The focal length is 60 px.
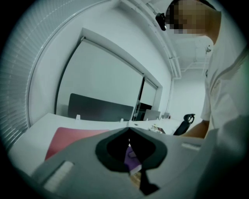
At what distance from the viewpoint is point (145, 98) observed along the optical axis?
160.0cm

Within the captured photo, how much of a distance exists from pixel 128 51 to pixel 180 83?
326.8cm

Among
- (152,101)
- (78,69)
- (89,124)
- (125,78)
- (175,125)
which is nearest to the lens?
(89,124)

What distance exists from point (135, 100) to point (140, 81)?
0.467 metres

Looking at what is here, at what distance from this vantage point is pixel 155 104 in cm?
191.2

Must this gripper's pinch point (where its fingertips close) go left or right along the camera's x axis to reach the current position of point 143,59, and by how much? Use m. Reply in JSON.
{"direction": "right", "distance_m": 0.366}

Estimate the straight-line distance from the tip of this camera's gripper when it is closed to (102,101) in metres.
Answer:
0.602

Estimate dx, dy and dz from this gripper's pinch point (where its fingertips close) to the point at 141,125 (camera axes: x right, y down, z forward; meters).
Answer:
(0.231, 0.384, 0.760)

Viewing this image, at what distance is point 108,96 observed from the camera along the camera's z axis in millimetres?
912

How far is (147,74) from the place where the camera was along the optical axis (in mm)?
1362

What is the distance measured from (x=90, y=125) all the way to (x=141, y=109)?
1321mm

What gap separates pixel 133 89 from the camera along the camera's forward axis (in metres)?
1.233

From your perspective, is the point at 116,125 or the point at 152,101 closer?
the point at 116,125

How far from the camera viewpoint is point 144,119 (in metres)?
1.210

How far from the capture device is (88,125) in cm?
48.4

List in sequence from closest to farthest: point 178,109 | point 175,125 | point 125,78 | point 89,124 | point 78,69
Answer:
1. point 89,124
2. point 78,69
3. point 125,78
4. point 175,125
5. point 178,109

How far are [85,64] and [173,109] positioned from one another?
3621 mm

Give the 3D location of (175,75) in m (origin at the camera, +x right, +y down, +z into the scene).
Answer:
(2.644, -1.257, 2.516)

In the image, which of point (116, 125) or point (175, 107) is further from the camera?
point (175, 107)

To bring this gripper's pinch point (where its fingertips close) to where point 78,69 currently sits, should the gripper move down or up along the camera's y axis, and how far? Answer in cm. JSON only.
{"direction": "up", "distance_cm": 43.5}

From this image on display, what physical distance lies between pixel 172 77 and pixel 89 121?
393.6cm

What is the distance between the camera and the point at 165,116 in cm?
222.6

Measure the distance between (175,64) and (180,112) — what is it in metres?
2.216

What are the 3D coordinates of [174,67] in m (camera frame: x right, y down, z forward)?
(2.130, -1.363, 1.966)

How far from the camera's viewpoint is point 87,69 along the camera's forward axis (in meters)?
0.664

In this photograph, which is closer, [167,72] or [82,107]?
[82,107]

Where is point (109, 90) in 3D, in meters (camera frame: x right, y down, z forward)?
(-0.263, -0.134, 0.914)
